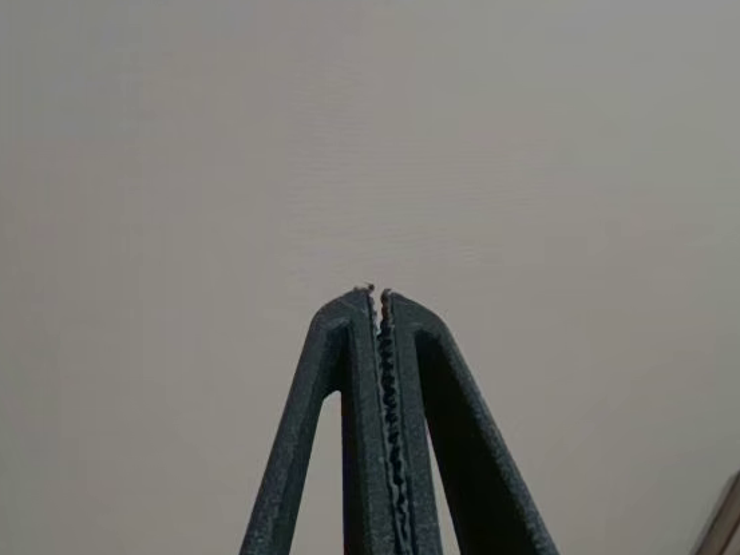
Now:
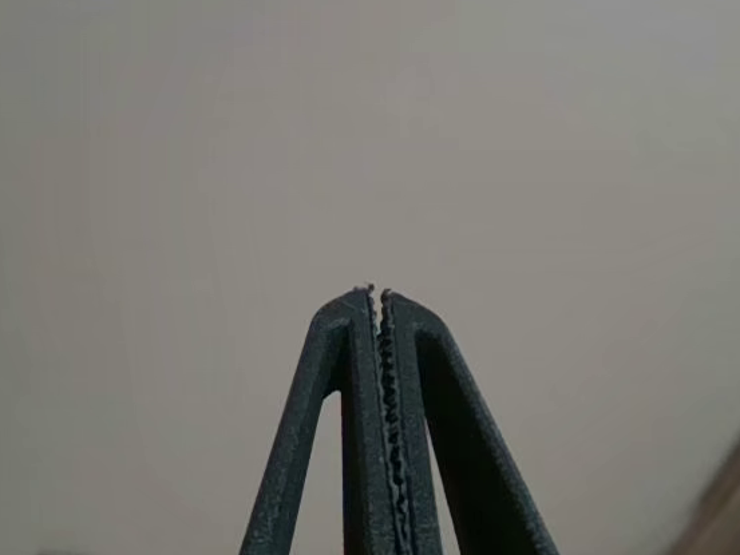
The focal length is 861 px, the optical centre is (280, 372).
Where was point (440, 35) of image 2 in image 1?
[392, 126]
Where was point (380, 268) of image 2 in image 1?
hidden
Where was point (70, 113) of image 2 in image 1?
[35, 219]
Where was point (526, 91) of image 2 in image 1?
[479, 174]
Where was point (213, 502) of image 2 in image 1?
out of view
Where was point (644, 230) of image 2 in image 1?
[606, 300]
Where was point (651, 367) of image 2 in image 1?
[626, 434]
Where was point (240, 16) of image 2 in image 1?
[197, 119]
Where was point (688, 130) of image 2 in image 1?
[638, 202]
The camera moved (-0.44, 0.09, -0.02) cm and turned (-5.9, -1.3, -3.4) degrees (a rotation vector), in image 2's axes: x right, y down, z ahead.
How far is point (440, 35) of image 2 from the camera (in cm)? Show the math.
Same point in image 1: (392, 126)
Lens distortion: small
Corrected for the turn = (392, 126) rotated by (5.9, 1.3, 3.4) degrees = (434, 34)
Disparity in x = 434 - 440 = -6 px, too small to triangulate
Depth by eye: about 50.7 cm
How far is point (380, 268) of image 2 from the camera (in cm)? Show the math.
Same point in image 1: hidden, so can't triangulate
Depth by eye: about 62.6 cm
